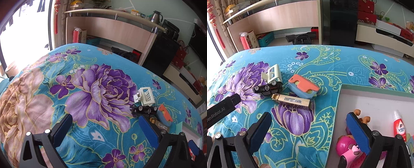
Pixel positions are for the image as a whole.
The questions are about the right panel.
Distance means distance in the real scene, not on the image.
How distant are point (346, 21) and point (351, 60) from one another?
0.966 m

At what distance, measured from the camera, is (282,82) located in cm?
24.3

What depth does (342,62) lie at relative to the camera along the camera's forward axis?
0.267m

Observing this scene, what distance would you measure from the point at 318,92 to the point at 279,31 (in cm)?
169.3

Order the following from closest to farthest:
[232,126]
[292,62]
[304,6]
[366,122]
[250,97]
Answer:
[366,122], [232,126], [250,97], [292,62], [304,6]

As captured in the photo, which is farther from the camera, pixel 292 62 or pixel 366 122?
pixel 292 62

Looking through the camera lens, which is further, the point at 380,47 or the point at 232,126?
the point at 380,47

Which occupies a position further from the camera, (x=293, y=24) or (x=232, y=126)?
(x=293, y=24)

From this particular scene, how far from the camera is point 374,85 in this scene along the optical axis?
20.9 cm

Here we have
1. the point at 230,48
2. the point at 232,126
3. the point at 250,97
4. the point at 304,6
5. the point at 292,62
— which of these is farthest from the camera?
the point at 230,48

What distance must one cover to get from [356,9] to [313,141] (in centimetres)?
122.2

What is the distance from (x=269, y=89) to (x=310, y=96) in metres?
0.090

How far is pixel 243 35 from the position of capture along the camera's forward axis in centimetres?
98.6

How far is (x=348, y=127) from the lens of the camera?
10.3 centimetres

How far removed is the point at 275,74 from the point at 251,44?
131.5 cm

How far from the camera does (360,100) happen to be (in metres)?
0.188

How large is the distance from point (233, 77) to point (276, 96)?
0.772 ft

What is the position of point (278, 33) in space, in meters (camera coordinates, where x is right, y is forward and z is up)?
(-0.571, 1.511, 0.922)

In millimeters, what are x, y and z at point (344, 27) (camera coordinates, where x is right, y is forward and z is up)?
(415, 961, 686)

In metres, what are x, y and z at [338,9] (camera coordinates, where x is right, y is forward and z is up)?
(0.316, 0.814, 0.836)

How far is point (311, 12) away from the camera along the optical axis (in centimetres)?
103.3

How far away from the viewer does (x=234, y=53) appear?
1144 millimetres

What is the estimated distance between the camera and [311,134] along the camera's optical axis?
15.5 cm
